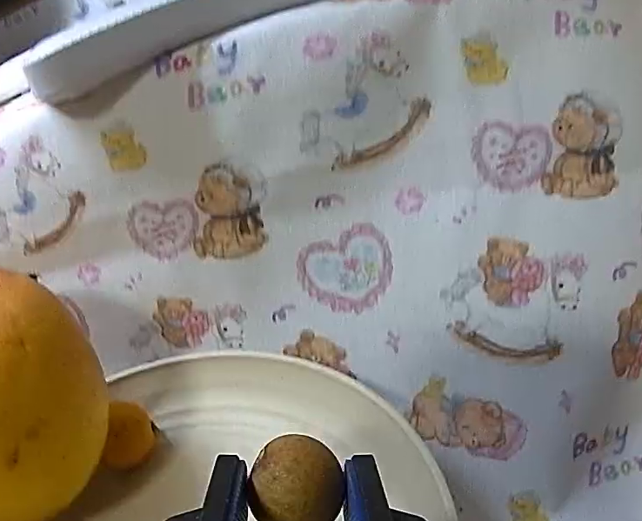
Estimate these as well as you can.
For this image, is the camera closer to the point at x=563, y=219 or not, when compared with the small brown round fruit at x=296, y=486? Reply YES or NO. NO
From where this photo was taken, how far away is the tiny yellow citrus at x=128, y=434? 7.4 in
What's the distance to the cream plate at x=383, y=417 from the camera position? 6.6 in
Determine whether the bear-print cloth at x=557, y=269 is located at a distance greater than 10 in from the camera. Reply YES or NO. NO
Does the point at x=133, y=268 fall at a range of less than 4.8 in from the camera? Reply YES or NO. NO
